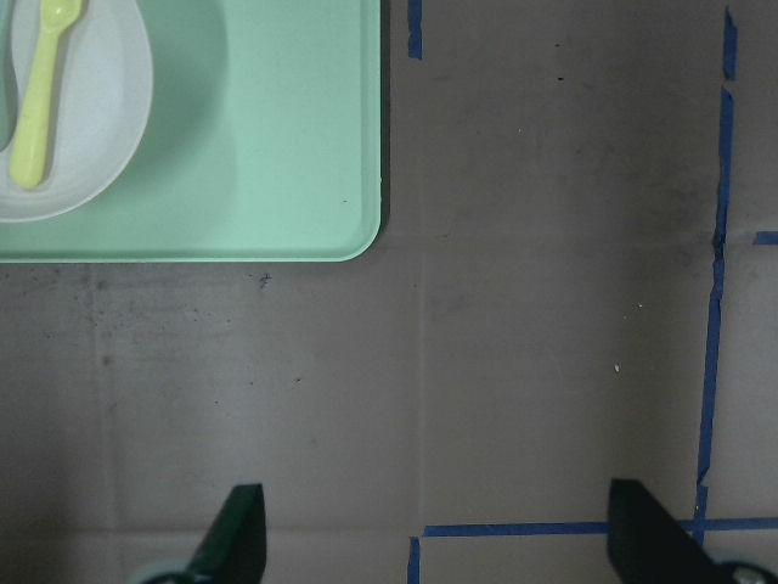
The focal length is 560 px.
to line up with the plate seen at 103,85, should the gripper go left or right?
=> left
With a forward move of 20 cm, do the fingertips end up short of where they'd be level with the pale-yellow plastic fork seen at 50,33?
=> yes
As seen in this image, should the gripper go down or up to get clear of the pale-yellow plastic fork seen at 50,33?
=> down
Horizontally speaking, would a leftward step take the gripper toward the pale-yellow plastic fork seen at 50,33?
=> yes
